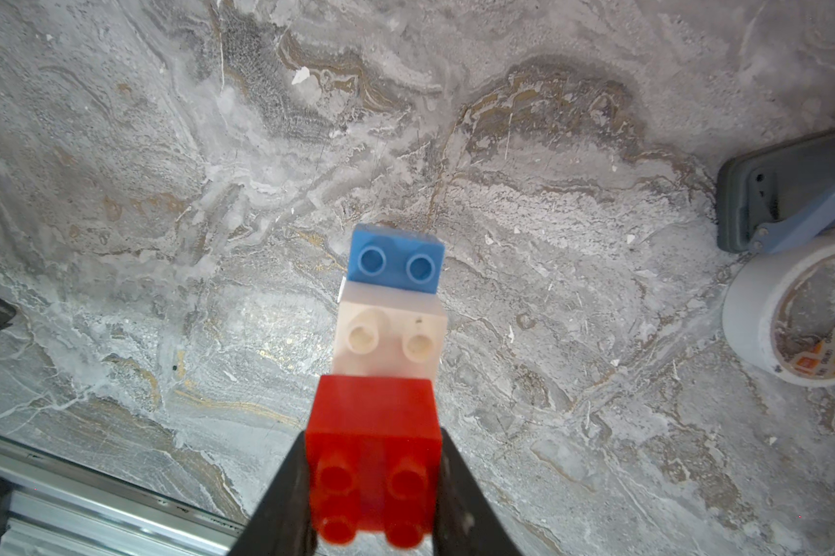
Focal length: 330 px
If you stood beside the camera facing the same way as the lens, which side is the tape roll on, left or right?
right
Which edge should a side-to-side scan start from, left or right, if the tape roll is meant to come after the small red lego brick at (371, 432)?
left
